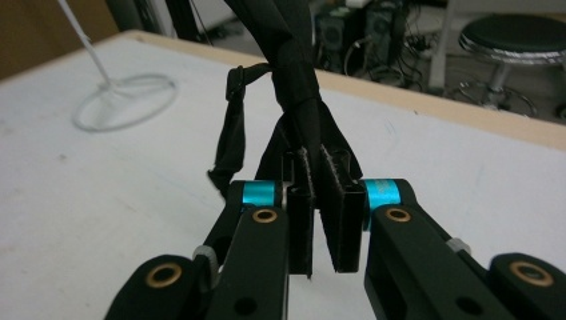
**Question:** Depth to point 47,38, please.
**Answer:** About 157.6 centimetres.

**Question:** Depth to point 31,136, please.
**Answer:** About 35.4 centimetres.

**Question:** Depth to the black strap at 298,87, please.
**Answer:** About 10.8 centimetres.

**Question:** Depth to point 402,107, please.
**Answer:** About 34.0 centimetres.

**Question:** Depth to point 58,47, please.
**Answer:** About 162.3 centimetres.

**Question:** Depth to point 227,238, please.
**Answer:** About 7.2 centimetres.

